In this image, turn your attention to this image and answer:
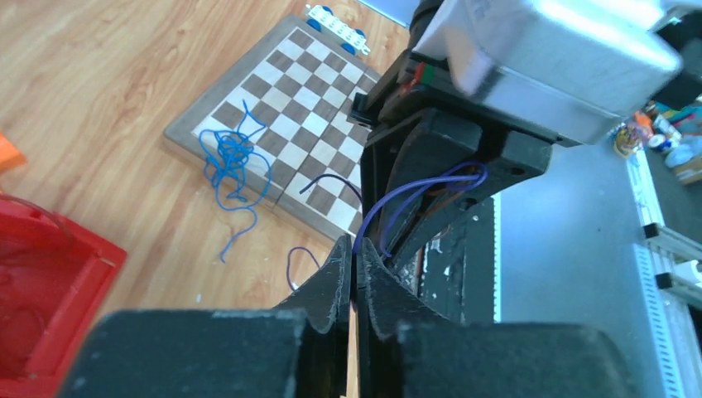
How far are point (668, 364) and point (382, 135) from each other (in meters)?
0.733

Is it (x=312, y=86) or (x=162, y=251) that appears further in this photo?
(x=312, y=86)

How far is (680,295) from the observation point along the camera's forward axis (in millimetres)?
687

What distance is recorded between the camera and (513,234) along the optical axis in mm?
574

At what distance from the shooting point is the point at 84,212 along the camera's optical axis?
0.346 meters

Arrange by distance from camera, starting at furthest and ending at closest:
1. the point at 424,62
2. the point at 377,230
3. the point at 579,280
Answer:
the point at 579,280 → the point at 377,230 → the point at 424,62

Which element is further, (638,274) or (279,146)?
(638,274)

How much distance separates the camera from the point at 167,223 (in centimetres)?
37.4

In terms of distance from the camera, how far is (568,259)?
0.603m

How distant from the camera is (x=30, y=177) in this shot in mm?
340

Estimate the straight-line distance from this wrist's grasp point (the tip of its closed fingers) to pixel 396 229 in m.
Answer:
0.039

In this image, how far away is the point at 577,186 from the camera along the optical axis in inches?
27.63

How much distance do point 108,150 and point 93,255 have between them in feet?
0.449

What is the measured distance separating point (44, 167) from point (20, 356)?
0.174 meters

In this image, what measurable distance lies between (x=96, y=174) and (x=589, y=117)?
428 millimetres

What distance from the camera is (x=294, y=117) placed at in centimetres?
46.5

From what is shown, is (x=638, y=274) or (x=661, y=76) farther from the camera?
(x=638, y=274)

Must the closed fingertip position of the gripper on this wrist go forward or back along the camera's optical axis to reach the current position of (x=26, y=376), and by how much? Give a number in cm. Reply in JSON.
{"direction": "forward", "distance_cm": 9.9}

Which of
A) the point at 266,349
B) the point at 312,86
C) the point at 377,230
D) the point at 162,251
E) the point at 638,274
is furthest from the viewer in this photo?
the point at 638,274

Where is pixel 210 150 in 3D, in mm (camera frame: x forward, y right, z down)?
(400, -164, -58)

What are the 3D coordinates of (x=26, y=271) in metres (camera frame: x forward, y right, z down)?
(0.308, -0.289, 0.060)

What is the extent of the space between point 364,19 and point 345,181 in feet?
1.227

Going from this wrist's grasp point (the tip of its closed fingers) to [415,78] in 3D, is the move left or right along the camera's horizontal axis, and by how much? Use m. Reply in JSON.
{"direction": "right", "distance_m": 0.022}

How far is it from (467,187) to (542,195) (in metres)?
0.573

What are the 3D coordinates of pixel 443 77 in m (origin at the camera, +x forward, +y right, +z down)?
(0.127, 0.030, -0.044)

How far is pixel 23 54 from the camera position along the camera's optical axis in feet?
1.256

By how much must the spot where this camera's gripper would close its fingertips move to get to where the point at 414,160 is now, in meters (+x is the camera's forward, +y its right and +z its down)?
(-0.004, 0.024, -0.034)
